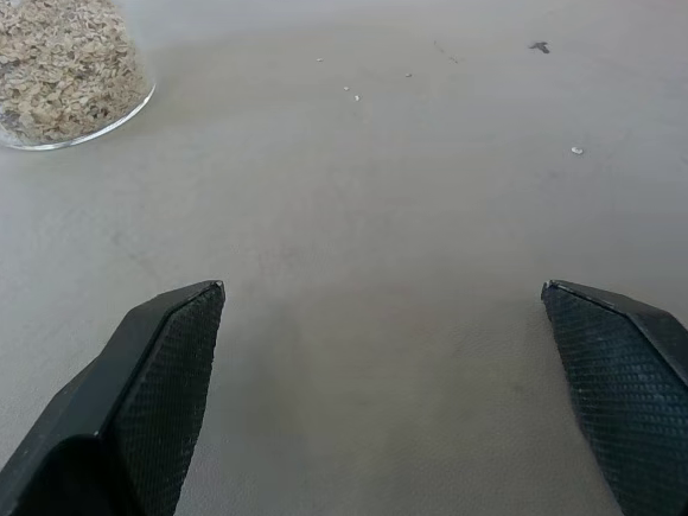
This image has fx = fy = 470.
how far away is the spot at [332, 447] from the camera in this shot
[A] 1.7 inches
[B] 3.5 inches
B
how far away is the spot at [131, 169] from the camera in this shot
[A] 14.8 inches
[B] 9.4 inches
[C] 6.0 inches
C
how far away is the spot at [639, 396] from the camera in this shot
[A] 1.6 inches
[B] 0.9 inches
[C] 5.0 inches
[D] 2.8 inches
D
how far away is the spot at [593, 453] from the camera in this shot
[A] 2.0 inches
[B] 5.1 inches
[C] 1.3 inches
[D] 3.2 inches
D
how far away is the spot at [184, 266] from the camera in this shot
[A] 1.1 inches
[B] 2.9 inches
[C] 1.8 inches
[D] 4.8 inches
D
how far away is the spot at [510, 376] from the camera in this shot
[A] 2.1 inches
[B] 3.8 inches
B
